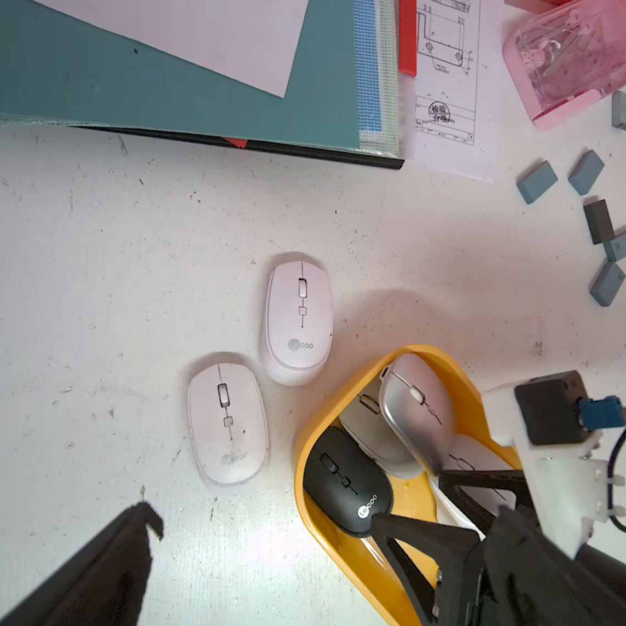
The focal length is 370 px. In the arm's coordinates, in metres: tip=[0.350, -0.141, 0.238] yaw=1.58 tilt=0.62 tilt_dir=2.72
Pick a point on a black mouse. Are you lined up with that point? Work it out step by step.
Black mouse: at (347, 484)
Spot straight below the gripper: (243, 416)
Error right in the image: about 0.085 m
Error up in the image: about -0.056 m
Image right, in the arm's axes = (cos(yaw), sin(yaw)) = (cos(1.58), sin(1.58)) = (-0.009, 1.000)
Image up, in the arm's axes = (-sin(yaw), cos(yaw)) = (-1.000, -0.009)
Move = error right * image right + error up * image up = 0.085 * (-0.009, 1.000) + (-0.056) * (-1.000, -0.009) = (0.055, 0.086) m
Goal = tip + move = (0.350, -0.141) + (0.055, 0.086) = (0.405, -0.055) m
Distance to move = sqrt(0.055^2 + 0.086^2) = 0.102 m
Lined up (within 0.02 m)? 0.102 >= 0.02, so no
